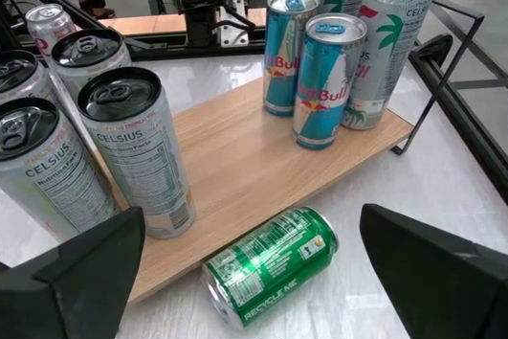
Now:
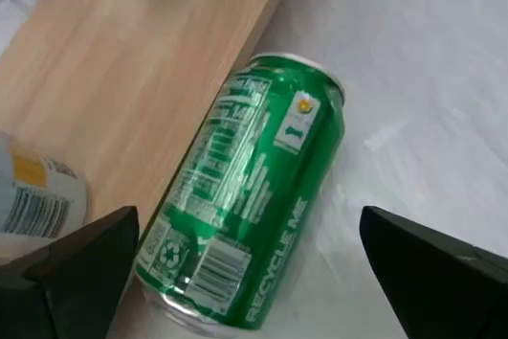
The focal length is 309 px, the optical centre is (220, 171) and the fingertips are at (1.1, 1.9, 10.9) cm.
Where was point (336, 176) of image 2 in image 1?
[314, 283]
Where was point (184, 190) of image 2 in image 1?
[248, 244]
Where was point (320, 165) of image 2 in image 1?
[310, 271]
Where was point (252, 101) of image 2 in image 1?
[297, 226]
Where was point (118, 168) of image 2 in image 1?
[214, 214]
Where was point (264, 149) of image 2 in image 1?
[292, 249]
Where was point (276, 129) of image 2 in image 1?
[301, 244]
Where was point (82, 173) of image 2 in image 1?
[194, 205]
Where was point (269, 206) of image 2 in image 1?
[281, 274]
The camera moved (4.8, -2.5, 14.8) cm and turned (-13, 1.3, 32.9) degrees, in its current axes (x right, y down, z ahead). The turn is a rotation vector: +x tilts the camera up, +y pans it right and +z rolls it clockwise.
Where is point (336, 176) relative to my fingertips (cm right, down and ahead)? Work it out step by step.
In image 1: (314, 283)
Lens distortion: small
Corrected for the turn = (314, 283) rotated by (13, -1.3, -32.9) degrees = (328, 149)
Disparity in y = 149 − 176 = -27 px
Pixels from centre = 149 − 171 = -22 px
Depth = (focal length × move down − pixels from centre × move ahead) ÷ disparity = (309 × (-2.5) − (-22) × 14.8) ÷ (-27) = (-772.5 − (-325.6)) ÷ (-27) = -446.9 ÷ (-27) = 16.6 cm
Right of the camera = (x − centre x) × depth ÷ focal length = (336 − 220) × 16.6 ÷ 309 = 6.2 cm
Down from the camera = (y − centre y) × depth ÷ focal length = (176 − 171) × 16.6 ÷ 309 = 0.3 cm
From the fingertips = (right, down, depth) − fingertips = (6.2, 0.3, 16.6) − (1.1, 1.9, 10.9) = (5.1, -1.6, 5.7) cm
Between the fingers? no
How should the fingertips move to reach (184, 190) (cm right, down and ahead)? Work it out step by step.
In image 1: (248, 244)
Lens distortion: small
Corrected for the turn = (248, 244) rotated by (13, -1.3, -32.9) degrees = (256, 152)
Disparity in x = 256 − 184 = 72 px
Pixels from centre = 256 − 220 = 36 px
Depth = (focal length × move right − pixels from centre × move ahead) ÷ disparity = (309 × 4.8 − 36 × 14.8) ÷ 72 = (1483.2 − 532.8) ÷ 72 = 950.4 ÷ 72 = 13.2 cm
Right of the camera = (x − centre x) × depth ÷ focal length = (184 − 220) × 13.2 ÷ 309 = -1.5 cm
Down from the camera = (y − centre y) × depth ÷ focal length = (190 − 171) × 13.2 ÷ 309 = 0.8 cm
From the fingertips = (right, down, depth) − fingertips = (-1.5, 0.8, 13.2) − (1.1, 1.9, 10.9) = (-2.6, -1.1, 2.3) cm
Between the fingers? no
